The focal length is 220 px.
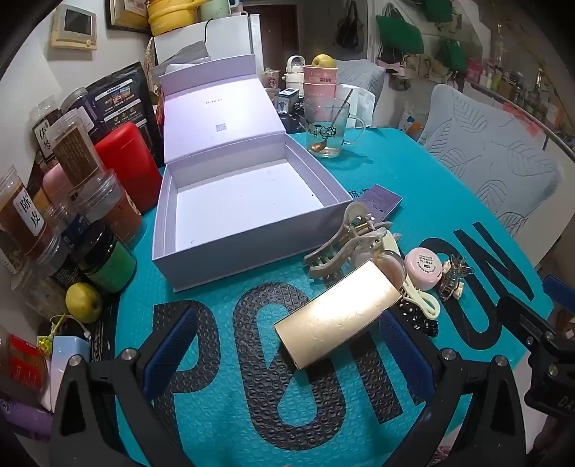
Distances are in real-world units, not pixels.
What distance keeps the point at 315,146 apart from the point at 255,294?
305 mm

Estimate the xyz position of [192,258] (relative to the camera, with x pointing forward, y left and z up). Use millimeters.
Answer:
(203, 92, -15)

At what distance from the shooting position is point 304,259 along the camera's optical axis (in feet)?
0.752

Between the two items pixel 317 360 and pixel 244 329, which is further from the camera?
pixel 244 329

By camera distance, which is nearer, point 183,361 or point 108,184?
point 183,361

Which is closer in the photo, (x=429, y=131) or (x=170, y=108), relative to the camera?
(x=170, y=108)

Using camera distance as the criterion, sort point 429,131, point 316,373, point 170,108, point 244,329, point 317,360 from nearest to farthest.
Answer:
point 317,360, point 316,373, point 244,329, point 170,108, point 429,131

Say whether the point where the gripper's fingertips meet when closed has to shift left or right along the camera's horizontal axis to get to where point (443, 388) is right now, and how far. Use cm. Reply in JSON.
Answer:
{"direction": "right", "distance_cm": 5.0}

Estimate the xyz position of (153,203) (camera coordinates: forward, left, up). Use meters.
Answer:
(0.334, 0.234, 0.069)

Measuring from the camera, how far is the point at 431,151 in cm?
48.2

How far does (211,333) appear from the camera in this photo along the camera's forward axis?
197mm

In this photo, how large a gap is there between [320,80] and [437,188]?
1.131 ft

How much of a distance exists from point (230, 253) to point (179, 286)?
7.6cm

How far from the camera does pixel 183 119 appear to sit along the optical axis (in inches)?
13.69

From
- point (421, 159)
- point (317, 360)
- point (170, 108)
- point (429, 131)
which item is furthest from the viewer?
point (429, 131)

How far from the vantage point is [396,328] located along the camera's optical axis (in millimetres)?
87

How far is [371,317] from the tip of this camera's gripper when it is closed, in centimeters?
7.2

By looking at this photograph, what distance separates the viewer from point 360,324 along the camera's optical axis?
0.499 feet

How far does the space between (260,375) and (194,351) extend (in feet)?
0.228

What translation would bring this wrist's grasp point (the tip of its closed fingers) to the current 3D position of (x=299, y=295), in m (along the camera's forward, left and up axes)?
(0.091, -0.014, -0.020)

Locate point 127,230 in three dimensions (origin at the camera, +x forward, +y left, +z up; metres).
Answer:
(0.260, 0.232, 0.018)

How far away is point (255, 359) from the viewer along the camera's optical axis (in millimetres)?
180

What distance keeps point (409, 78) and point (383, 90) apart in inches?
13.06

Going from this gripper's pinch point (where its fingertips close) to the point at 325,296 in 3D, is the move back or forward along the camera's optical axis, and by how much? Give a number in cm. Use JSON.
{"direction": "forward", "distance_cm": 3.9}

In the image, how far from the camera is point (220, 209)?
31.2 centimetres

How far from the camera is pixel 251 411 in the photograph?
0.478 ft

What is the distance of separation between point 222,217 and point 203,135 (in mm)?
170
